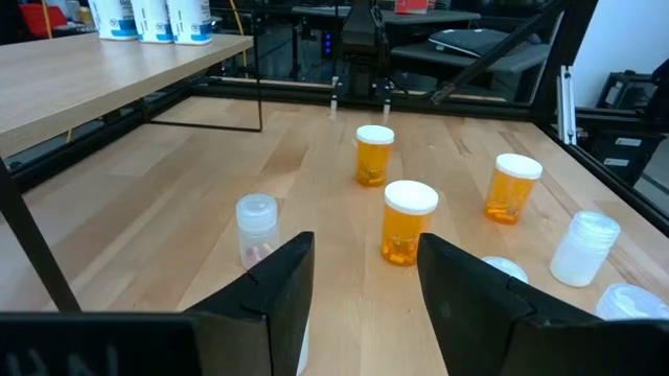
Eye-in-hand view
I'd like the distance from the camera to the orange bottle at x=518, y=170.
34.3 centimeters

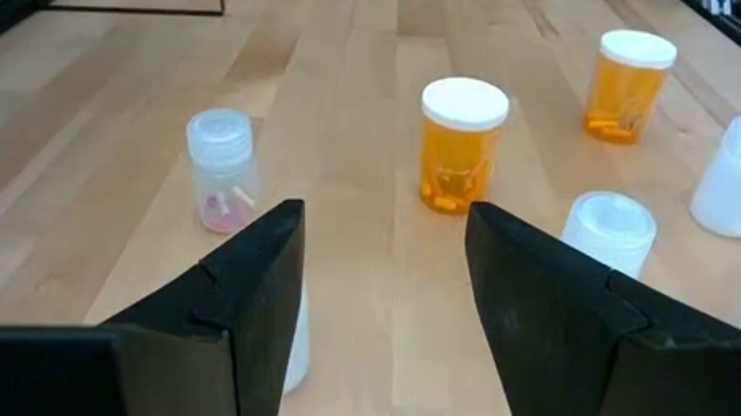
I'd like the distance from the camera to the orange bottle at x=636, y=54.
33.4 centimeters

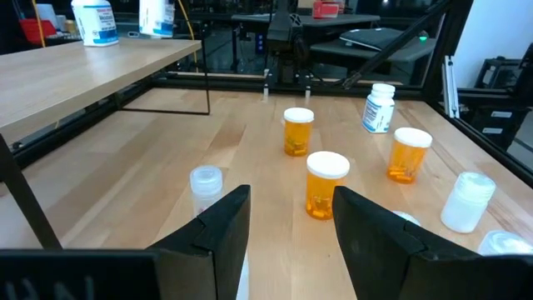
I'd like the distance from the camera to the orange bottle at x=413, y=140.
34.4 centimeters

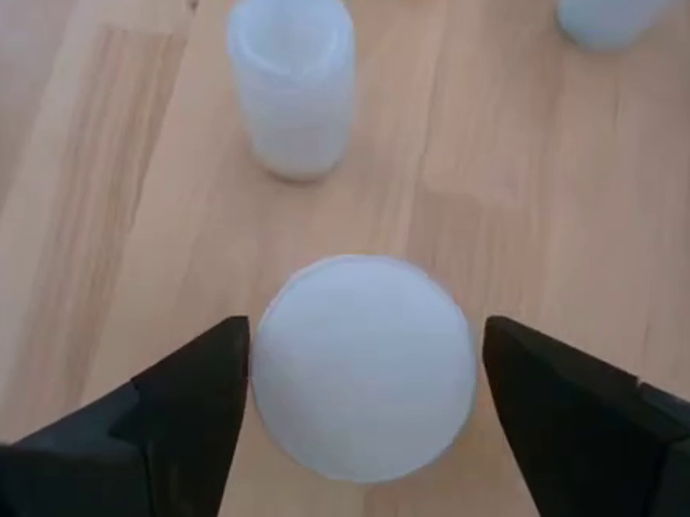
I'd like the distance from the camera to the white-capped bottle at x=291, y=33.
11.8 centimeters

